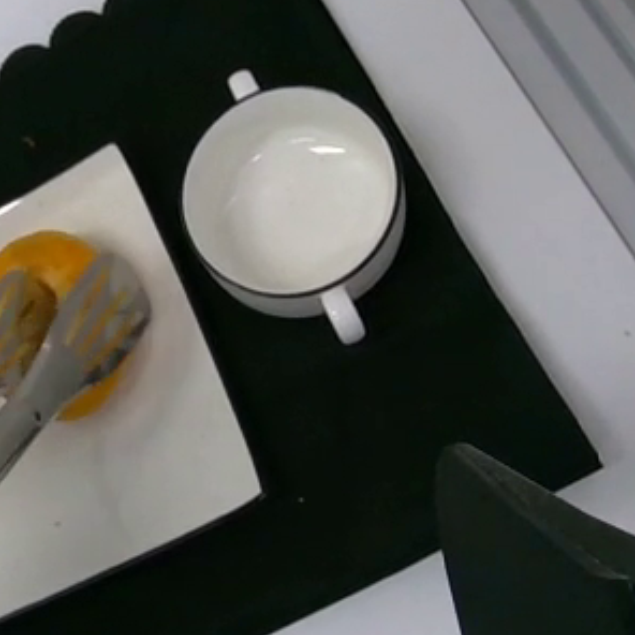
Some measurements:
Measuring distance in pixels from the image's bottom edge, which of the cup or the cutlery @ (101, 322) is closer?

the cutlery

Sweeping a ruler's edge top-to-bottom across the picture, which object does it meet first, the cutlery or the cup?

the cup

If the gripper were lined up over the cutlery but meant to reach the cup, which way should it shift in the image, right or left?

right

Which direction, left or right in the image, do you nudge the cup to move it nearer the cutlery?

left

